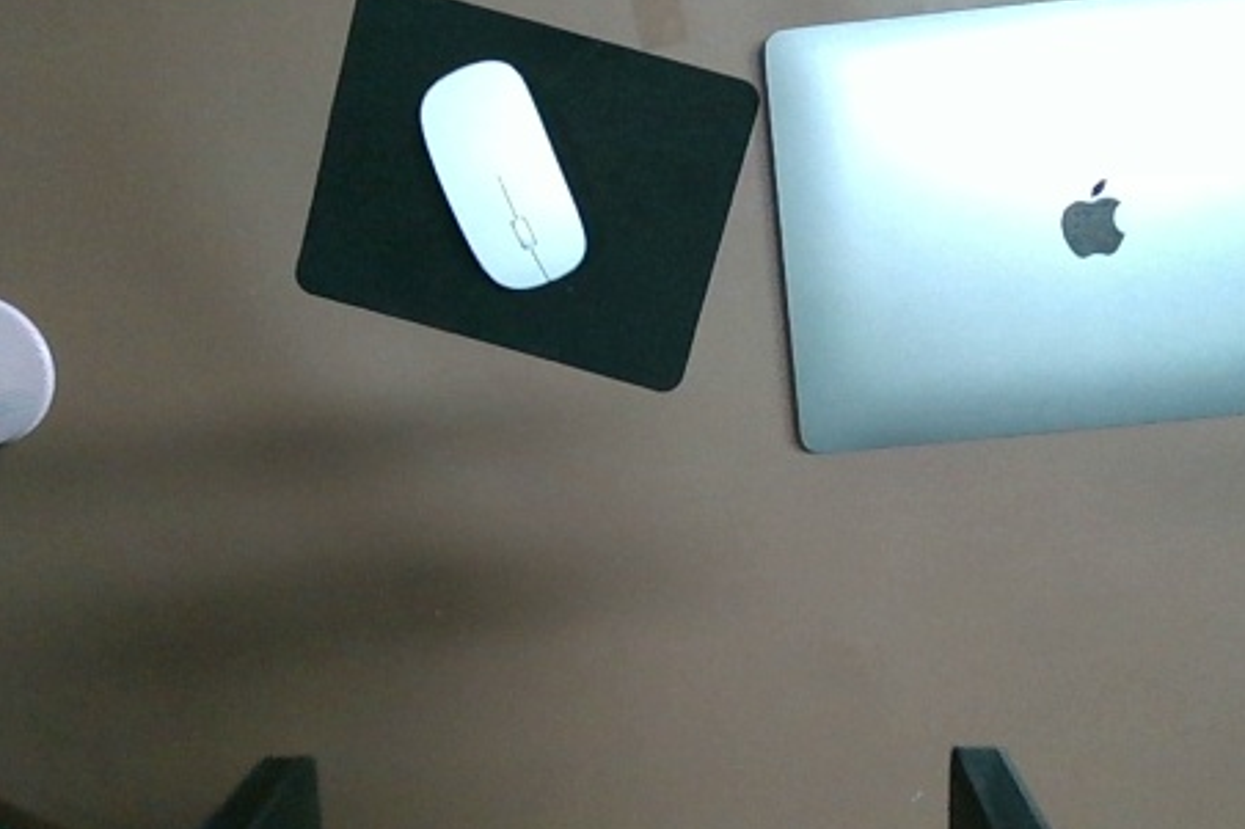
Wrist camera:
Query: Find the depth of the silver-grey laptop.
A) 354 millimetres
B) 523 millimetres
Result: B
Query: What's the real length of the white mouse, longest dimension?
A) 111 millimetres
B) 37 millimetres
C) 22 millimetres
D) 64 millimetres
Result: A
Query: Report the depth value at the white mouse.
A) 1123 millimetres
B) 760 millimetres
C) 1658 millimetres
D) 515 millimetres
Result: D
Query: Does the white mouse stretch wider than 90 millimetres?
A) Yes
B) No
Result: B
